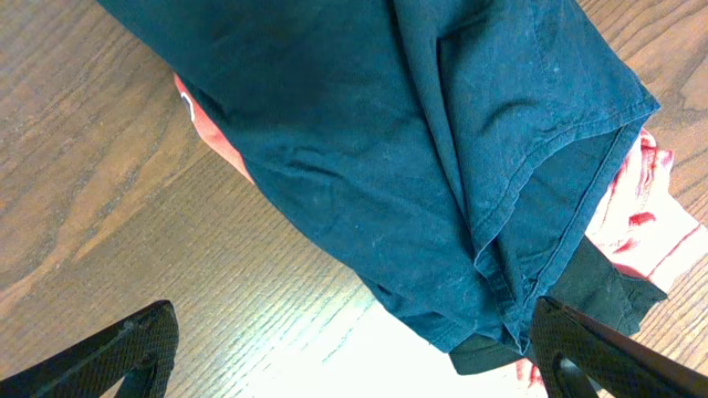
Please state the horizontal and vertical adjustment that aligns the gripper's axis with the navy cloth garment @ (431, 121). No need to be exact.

2 inches right and 1 inch up.

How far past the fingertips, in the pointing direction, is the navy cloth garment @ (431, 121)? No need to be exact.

6 inches.

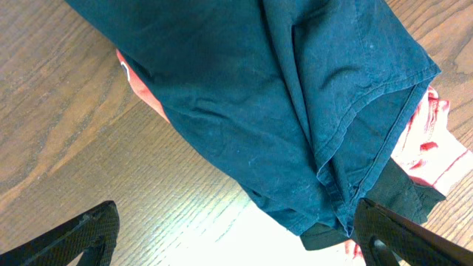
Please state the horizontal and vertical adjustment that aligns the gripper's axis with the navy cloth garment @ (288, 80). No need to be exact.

2 inches right and 1 inch up.

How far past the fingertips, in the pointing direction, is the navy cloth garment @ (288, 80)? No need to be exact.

6 inches.

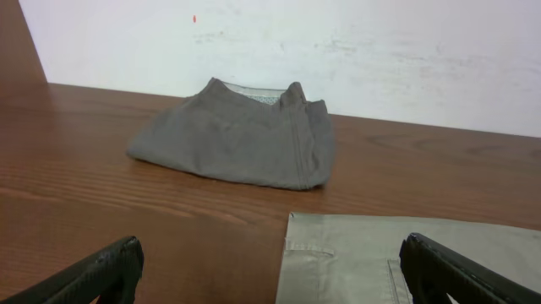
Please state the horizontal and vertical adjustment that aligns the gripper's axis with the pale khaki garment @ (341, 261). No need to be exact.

3 inches right and 6 inches down.

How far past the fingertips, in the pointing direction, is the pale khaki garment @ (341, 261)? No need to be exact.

5 inches.

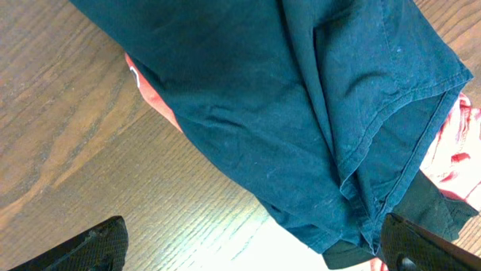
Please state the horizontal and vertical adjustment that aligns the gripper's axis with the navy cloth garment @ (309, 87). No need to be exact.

2 inches right and 1 inch up.

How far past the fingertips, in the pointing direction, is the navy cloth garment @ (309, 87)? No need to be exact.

6 inches.

